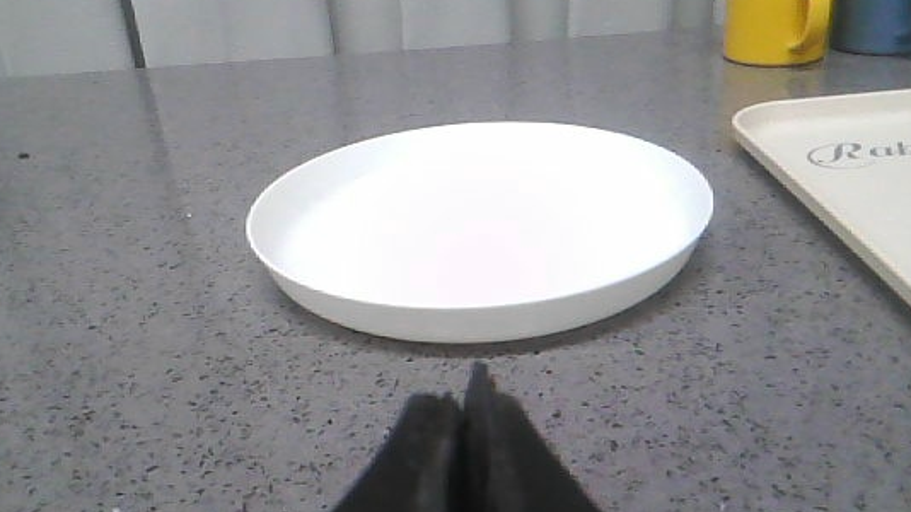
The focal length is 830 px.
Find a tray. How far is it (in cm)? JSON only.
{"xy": [901, 169], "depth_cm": 38.1}
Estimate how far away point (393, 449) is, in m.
0.101
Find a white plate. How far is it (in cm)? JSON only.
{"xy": [470, 232], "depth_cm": 35.3}
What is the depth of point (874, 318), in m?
0.277
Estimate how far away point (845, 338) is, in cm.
26.7
